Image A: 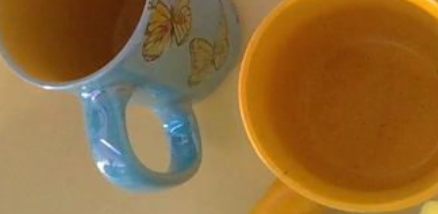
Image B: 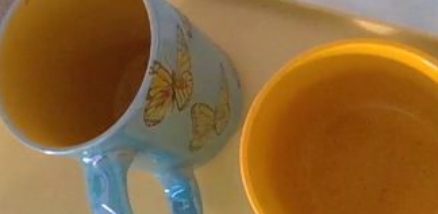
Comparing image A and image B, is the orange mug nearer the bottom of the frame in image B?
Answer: Yes
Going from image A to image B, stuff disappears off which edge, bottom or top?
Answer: Bottom
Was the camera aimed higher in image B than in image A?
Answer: Yes
